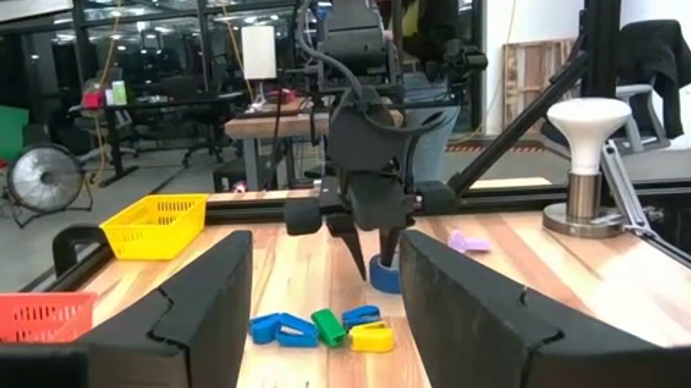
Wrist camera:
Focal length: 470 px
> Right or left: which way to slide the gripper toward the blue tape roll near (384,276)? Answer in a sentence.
To bring the tool in line with the blue tape roll near (384,276), nudge it right.
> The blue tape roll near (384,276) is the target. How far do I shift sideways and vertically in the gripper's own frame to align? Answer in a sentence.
The sideways and vertical offset from the gripper's axis to the blue tape roll near (384,276) is 99 millimeters right and 239 millimeters down.
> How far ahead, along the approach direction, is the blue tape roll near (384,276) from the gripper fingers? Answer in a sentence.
The blue tape roll near (384,276) lies ahead of the gripper tips, along the gripper axis, by 356 millimeters.
